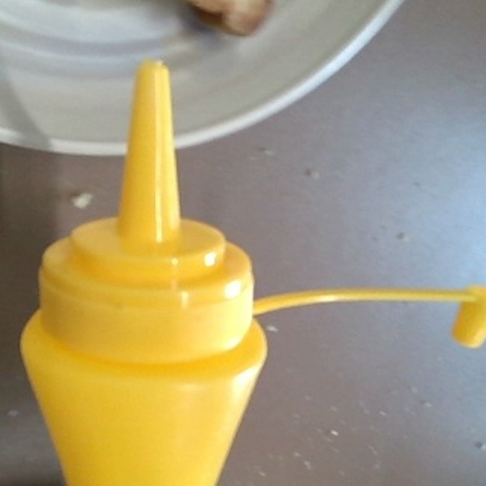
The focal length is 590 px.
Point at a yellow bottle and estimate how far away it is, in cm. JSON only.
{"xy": [144, 343], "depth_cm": 8.7}
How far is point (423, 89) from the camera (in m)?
0.220
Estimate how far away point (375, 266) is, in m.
0.259
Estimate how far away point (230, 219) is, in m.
0.208
